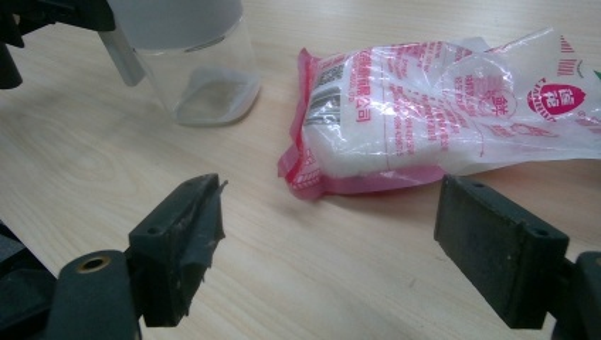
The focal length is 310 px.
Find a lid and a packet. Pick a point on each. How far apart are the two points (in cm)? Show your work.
Lid: at (163, 24), depth ≈ 20.3 cm
Packet: at (418, 111), depth ≈ 15.9 cm
Offset in the image plane ≈ 16.5 cm
Depth offset = 20.3 - 15.9 = 4.4 cm
Total distance = √(offset in the image plane² + depth offset²) = √(16.5² + 4.4²) = 17.1 cm
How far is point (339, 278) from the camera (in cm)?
15.4
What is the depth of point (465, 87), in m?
0.19
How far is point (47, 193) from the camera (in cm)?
22.5
